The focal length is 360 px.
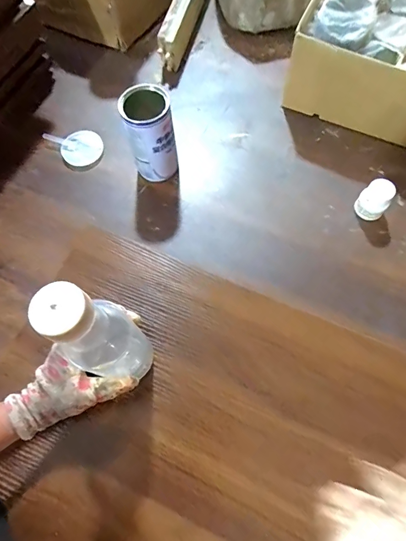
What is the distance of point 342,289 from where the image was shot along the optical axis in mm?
469

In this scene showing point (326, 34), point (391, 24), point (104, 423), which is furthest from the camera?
point (391, 24)

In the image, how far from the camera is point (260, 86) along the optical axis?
0.606m

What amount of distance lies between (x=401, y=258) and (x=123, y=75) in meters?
0.568

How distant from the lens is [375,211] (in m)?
0.483

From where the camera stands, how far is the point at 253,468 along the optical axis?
0.390 metres

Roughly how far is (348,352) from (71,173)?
0.480 metres

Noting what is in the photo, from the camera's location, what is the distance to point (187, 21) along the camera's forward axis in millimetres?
616

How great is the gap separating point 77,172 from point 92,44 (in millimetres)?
282

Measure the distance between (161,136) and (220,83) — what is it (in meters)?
0.223

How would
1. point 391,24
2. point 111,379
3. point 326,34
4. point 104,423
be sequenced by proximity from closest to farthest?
1. point 111,379
2. point 104,423
3. point 326,34
4. point 391,24

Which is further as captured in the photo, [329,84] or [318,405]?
[329,84]

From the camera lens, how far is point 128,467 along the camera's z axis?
1.263 ft

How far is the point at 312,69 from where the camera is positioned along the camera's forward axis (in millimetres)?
520

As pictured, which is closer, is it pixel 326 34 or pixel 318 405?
pixel 318 405

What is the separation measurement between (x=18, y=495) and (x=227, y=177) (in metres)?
0.477

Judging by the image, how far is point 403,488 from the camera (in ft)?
1.179

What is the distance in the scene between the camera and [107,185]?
563 millimetres

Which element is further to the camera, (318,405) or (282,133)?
(282,133)

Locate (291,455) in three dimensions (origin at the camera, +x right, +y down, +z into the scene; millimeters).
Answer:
(98, 204, 392)

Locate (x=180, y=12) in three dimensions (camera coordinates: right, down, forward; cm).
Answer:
(-3.8, -43.7, 60.3)

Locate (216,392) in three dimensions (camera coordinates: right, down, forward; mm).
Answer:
(17, 146, 424)

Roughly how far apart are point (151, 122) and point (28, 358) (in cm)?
33.6
